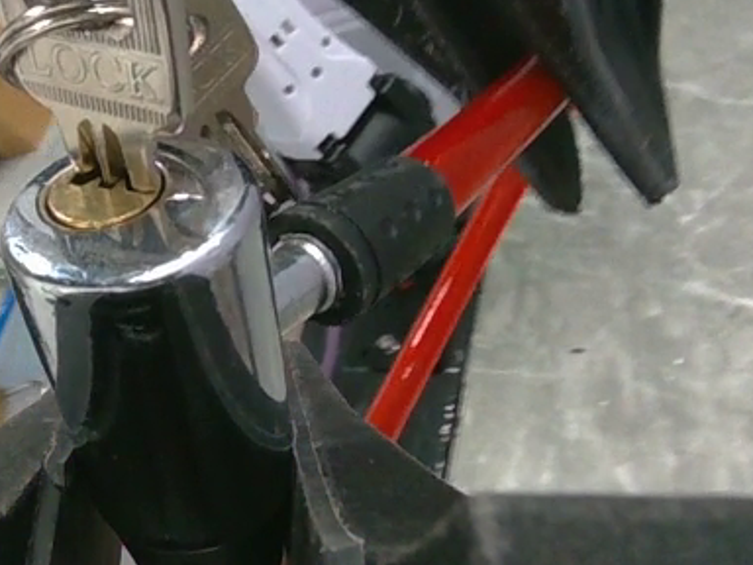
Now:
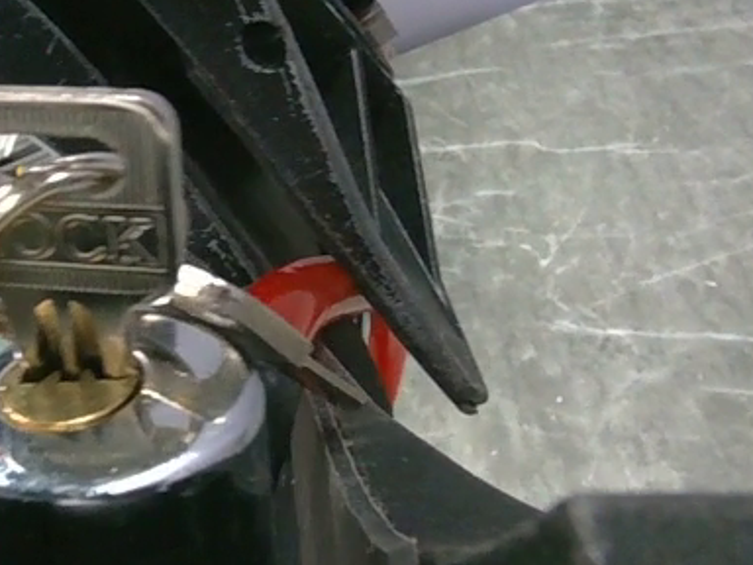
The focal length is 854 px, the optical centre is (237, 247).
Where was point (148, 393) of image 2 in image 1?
moved
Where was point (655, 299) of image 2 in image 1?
out of view
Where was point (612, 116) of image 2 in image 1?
out of view
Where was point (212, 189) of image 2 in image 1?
moved
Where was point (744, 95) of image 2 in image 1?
out of view
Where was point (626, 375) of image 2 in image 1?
out of view
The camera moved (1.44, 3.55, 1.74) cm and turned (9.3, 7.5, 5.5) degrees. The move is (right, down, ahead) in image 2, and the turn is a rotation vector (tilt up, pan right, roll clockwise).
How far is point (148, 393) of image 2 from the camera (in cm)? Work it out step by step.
Match in image 1: it moved, so can't triangulate
Estimated depth: about 9.4 cm
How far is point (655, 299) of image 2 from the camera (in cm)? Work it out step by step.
Match in image 1: out of view, so can't triangulate
Estimated depth: about 45.6 cm
